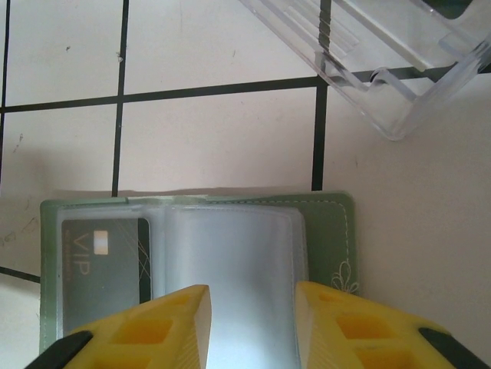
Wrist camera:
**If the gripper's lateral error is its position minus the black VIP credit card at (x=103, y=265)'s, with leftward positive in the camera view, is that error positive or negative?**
negative

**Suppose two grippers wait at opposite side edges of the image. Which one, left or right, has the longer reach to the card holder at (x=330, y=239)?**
left

